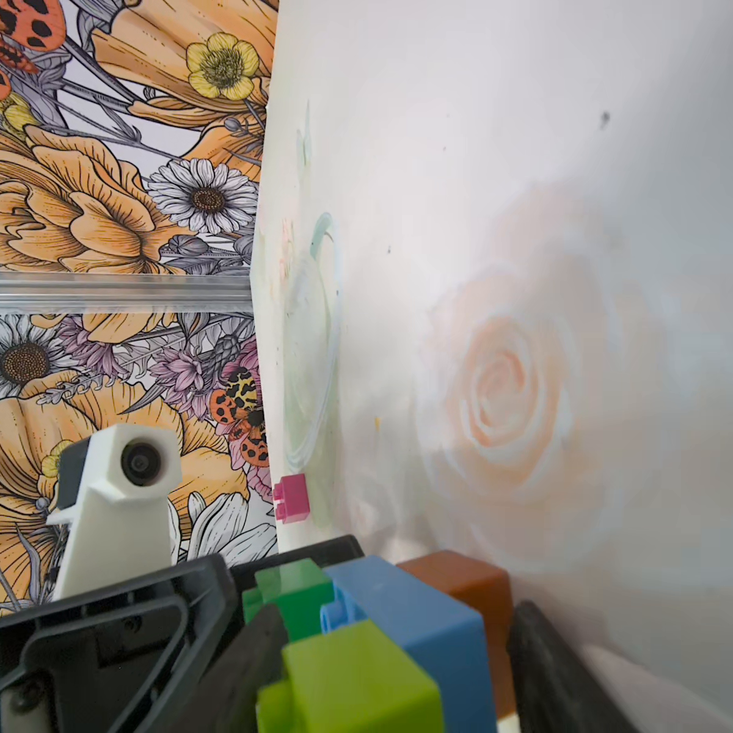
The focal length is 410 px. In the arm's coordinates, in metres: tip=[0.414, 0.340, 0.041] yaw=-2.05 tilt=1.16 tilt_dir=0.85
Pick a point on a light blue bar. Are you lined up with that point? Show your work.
Light blue bar: at (404, 610)
Spot straight below the gripper: (403, 616)
Offset right in the image: about 0.002 m
Offset up in the image: about 0.005 m
Image right, in the arm's axes = (cos(yaw), sin(yaw)) = (cos(-2.05), sin(-2.05)) = (-0.461, -0.887)
Image up, in the arm's axes = (-sin(yaw), cos(yaw)) = (0.887, -0.461)
Move = offset right * image right + offset up * image up = 0.002 * (-0.461, -0.887) + 0.005 * (0.887, -0.461) = (0.004, -0.004) m
Goal = tip + move = (0.414, 0.340) + (0.004, -0.004) = (0.418, 0.336) m
Distance to move = sqrt(0.004^2 + (-0.004)^2) = 0.006 m
Lined up (within 0.02 m)? 0.006 < 0.02, so yes
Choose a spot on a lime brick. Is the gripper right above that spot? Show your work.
Lime brick: at (354, 678)
Spot straight below the gripper: (403, 616)
Offset right in the image: about 0.019 m (measured in the arm's xy plane; from this camera angle, the point appears left of the landing spot)
Offset up in the image: about 0.010 m (measured in the arm's xy plane; from this camera angle, the point appears below the landing spot)
Image right, in the arm's axes = (cos(yaw), sin(yaw)) = (cos(-2.05), sin(-2.05)) = (-0.461, -0.887)
Image up, in the arm's axes = (-sin(yaw), cos(yaw)) = (0.887, -0.461)
Move = offset right * image right + offset up * image up = 0.019 * (-0.461, -0.887) + 0.010 * (0.887, -0.461) = (0.000, -0.021) m
Goal = tip + move = (0.414, 0.340) + (0.000, -0.021) = (0.414, 0.319) m
Distance to move = sqrt(0.000^2 + (-0.021)^2) = 0.021 m
Lined up (within 0.02 m)? 0.021 >= 0.02, so no
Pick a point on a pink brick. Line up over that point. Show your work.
Pink brick: at (291, 499)
Spot straight below the gripper: (403, 616)
Offset right in the image: about -0.242 m
Offset up in the image: about -0.094 m (measured in the arm's xy plane; from this camera angle, the point appears above the landing spot)
Image right, in the arm's axes = (cos(yaw), sin(yaw)) = (cos(-2.05), sin(-2.05)) = (-0.461, -0.887)
Image up, in the arm's axes = (-sin(yaw), cos(yaw)) = (0.887, -0.461)
Move = offset right * image right + offset up * image up = -0.242 * (-0.461, -0.887) + (-0.094) * (0.887, -0.461) = (0.028, 0.258) m
Goal = tip + move = (0.414, 0.340) + (0.028, 0.258) = (0.442, 0.598) m
Distance to move = sqrt(0.028^2 + 0.258^2) = 0.260 m
Lined up before the move (within 0.02 m)? 0.260 >= 0.02, so no
